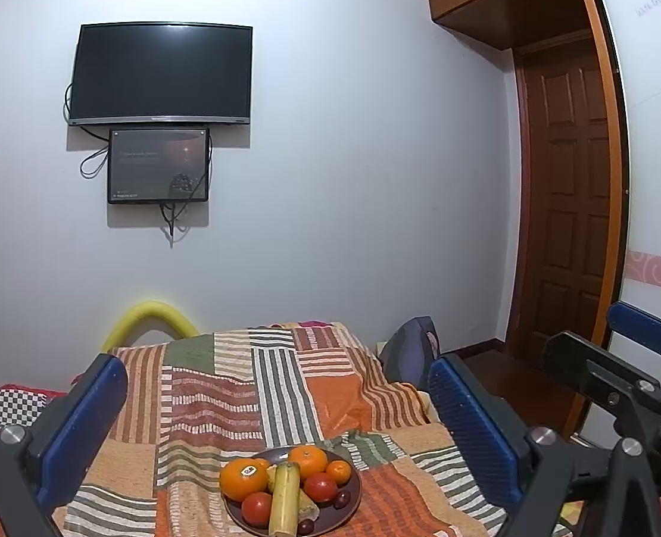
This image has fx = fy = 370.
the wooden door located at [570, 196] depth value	1.77 metres
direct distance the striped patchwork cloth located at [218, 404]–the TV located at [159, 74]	1.20 metres
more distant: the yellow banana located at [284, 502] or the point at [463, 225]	the point at [463, 225]
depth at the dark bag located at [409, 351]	1.67 metres
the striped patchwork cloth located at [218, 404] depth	0.62 metres
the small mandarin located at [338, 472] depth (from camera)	0.47 metres
